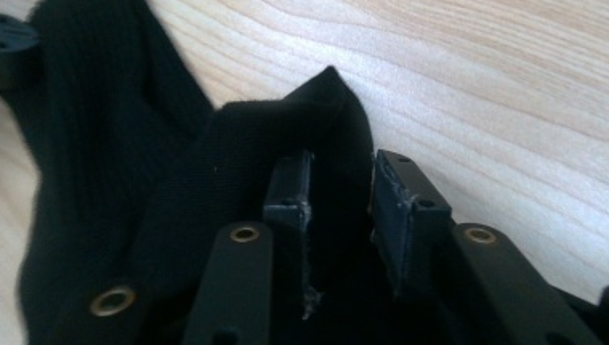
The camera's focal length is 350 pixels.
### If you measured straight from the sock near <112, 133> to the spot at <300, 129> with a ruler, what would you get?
2.7 inches.

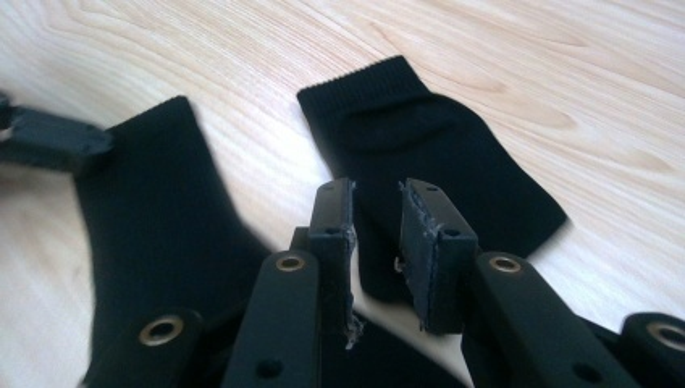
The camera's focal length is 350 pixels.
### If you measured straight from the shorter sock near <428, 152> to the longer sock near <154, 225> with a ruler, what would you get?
5.8 inches.

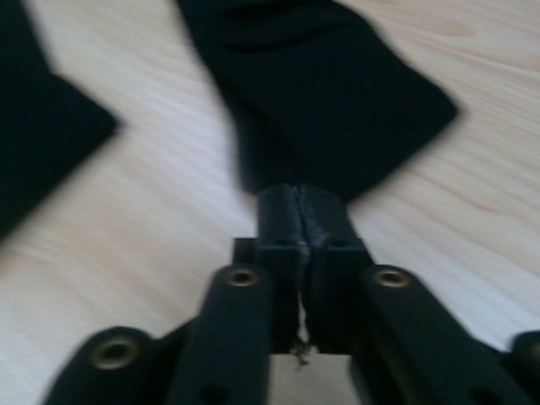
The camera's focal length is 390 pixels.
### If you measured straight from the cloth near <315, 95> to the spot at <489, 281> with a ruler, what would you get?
4.0 inches.

